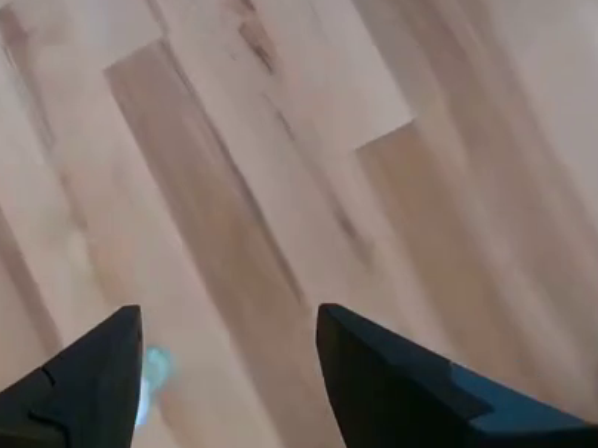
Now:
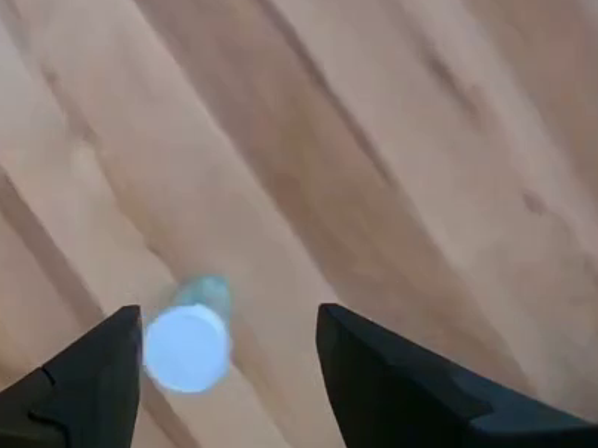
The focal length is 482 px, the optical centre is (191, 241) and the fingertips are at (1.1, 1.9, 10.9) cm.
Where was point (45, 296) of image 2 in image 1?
[28, 341]
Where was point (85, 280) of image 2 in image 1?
[61, 335]
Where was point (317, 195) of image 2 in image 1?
[244, 299]
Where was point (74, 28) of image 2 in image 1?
[87, 147]
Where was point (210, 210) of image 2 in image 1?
[164, 297]
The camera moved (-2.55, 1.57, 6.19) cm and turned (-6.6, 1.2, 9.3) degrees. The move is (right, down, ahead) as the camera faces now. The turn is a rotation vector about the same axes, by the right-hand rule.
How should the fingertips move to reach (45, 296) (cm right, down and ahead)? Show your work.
Same point in image 1: (28, 341)
Lens distortion: small, but the point shifts too little to triangulate reliably
Depth ≈ 21.7 cm
Right of the camera = (x - centre x) * depth / focal length = (45 - 191) * 21.7 / 482 = -6.6 cm
Down from the camera = (y - centre y) * depth / focal length = (296 - 241) * 21.7 / 482 = 2.5 cm
Offset = (right, down, depth) - fingertips = (-6.6, 2.5, 21.7) - (1.1, 1.9, 10.9) = (-7.7, 0.6, 10.8) cm
Between the fingers? no
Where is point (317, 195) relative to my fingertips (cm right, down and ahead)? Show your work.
Same point in image 1: (244, 299)
Lens distortion: small
Without the rotation = (244, 299) rotated by (6.6, -1.2, -9.3) degrees = (238, 235)
Disparity in x = 238 - 317 = -79 px
Pixels from centre = 238 - 191 = 47 px
Depth = (focal length * move right - pixels from centre * move ahead) / disparity = (482 * (-2.55) - 47 * 6.19) / (-79) = (-1229.1 - 290.93) / (-79) = -1520.03 / (-79) = 19.2 cm
Right of the camera = (x - centre x) * depth / focal length = (317 - 191) * 19.2 / 482 = 5.0 cm
Down from the camera = (y - centre y) * depth / focal length = (195 - 241) * 19.2 / 482 = -1.8 cm
Offset = (right, down, depth) - fingertips = (5.0, -1.8, 19.2) - (1.1, 1.9, 10.9) = (3.9, -3.7, 8.3) cm
Between the fingers? no
